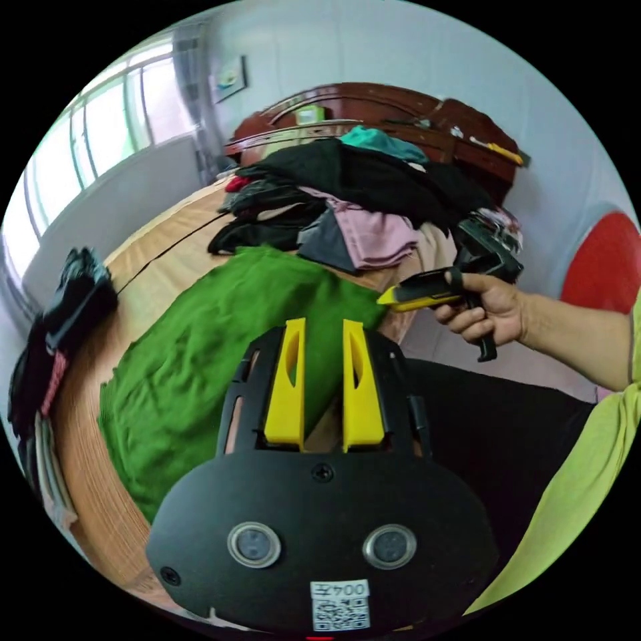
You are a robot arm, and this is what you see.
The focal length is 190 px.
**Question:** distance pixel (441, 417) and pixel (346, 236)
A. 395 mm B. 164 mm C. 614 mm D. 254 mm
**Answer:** A

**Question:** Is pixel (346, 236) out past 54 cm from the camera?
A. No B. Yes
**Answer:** A

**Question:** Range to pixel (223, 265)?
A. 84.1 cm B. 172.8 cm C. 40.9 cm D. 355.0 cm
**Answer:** C

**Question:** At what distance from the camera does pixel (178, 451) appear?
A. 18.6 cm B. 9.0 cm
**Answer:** A

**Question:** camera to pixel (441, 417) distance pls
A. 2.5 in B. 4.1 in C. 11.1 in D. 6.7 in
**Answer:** D

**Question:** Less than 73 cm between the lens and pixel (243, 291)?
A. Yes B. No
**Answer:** A

